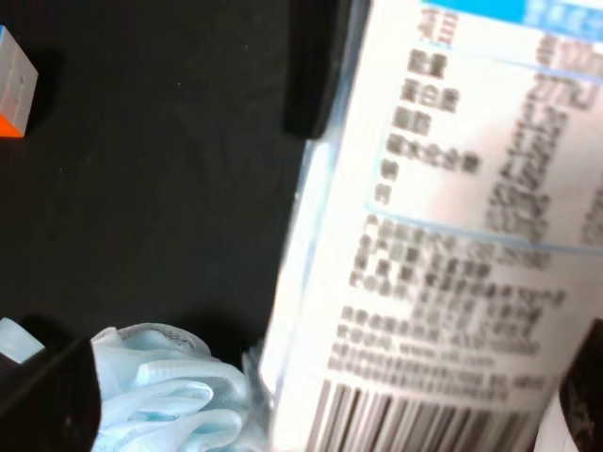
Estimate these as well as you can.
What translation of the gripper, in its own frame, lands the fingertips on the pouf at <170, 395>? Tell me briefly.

About 6.7 cm to the left, 10.0 cm down and 11.5 cm forward.

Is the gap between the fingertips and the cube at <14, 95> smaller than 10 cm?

no

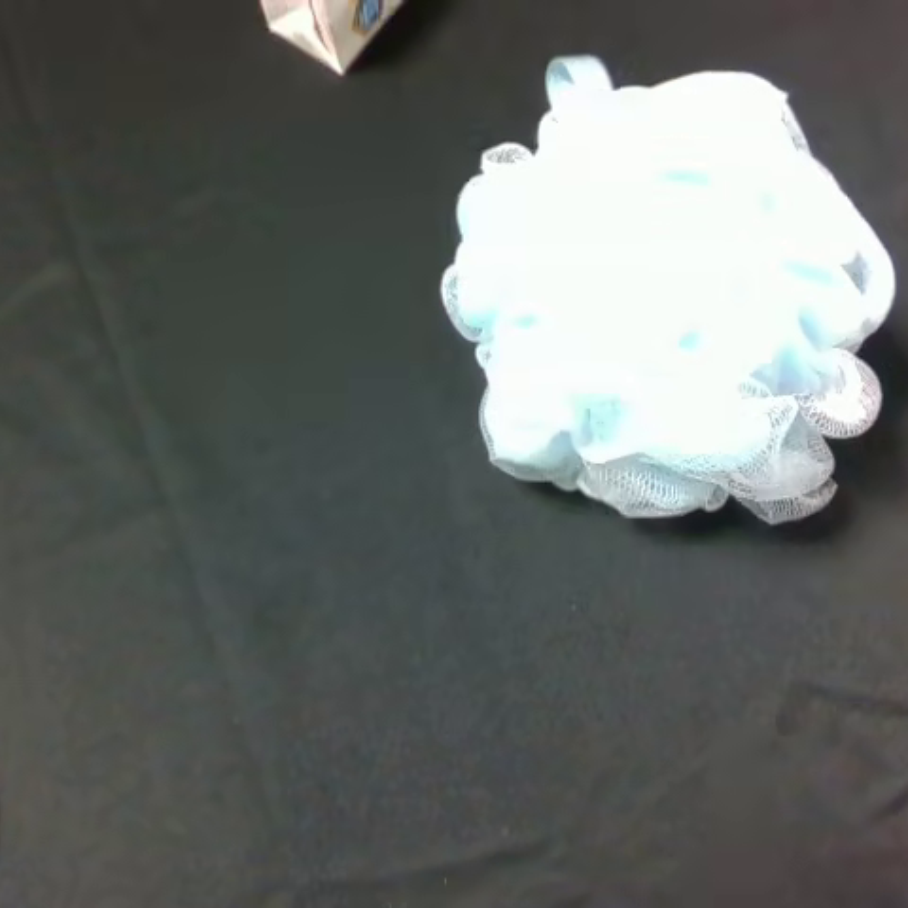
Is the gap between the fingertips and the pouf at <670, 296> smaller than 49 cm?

yes

